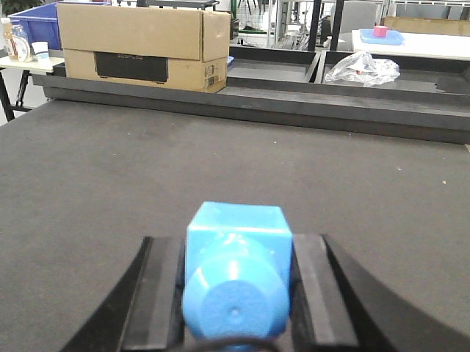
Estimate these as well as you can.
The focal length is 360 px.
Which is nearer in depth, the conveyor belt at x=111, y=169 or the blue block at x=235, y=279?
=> Should be the blue block.
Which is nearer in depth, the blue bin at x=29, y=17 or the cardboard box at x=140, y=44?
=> Should be the cardboard box.
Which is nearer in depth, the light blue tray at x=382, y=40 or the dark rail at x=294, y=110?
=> Should be the dark rail.
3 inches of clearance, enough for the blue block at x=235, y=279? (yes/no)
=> yes
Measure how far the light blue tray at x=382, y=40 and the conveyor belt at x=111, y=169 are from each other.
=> Best guess: 190.5 centimetres.
